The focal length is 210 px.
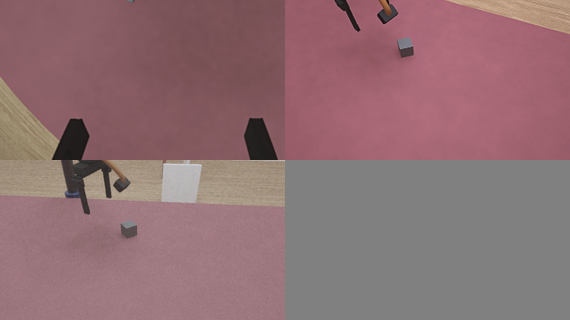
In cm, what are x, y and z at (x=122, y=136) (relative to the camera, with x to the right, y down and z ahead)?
(-3.5, 9.5, 34.2)

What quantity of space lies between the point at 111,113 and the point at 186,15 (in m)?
0.18

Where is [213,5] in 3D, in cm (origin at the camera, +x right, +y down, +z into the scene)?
(6.5, -7.1, 18.0)

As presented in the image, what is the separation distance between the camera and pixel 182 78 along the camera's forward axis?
0.24 m

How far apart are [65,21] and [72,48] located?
0.04 meters

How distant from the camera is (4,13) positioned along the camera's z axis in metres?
0.24

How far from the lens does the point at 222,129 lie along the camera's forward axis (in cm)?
28.0

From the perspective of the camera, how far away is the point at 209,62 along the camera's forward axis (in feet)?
0.72

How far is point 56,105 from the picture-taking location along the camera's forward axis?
1.082 ft

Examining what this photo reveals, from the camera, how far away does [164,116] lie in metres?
0.29

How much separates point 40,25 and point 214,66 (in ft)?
0.71

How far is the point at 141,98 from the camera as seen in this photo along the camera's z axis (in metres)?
0.28

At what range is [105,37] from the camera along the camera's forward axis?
0.756 ft

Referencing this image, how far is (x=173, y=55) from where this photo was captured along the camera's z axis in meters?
0.23

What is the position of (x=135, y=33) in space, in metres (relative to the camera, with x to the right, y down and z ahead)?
(-0.008, -0.050, 0.219)
